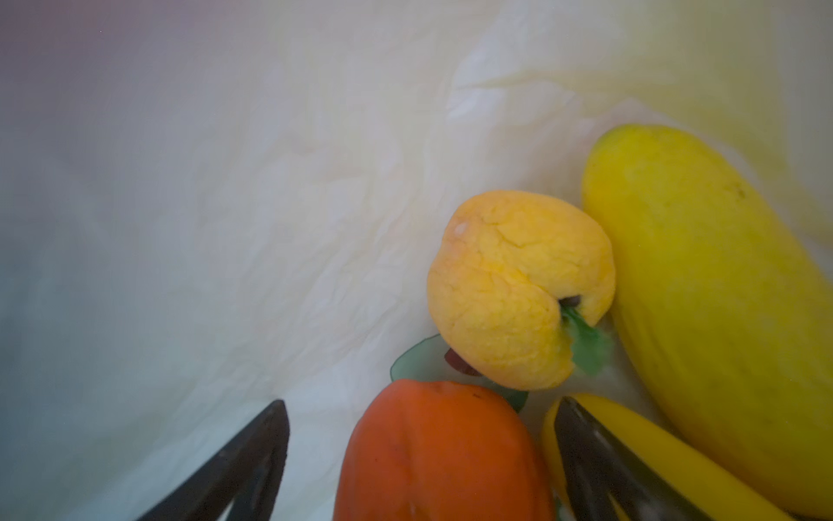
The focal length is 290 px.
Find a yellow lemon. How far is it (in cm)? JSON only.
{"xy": [525, 254], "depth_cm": 9.6}
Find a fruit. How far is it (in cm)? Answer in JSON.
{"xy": [444, 458], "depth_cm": 8.1}
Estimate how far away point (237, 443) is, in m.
0.07
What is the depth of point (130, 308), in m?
0.20
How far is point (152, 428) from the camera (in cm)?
17.3
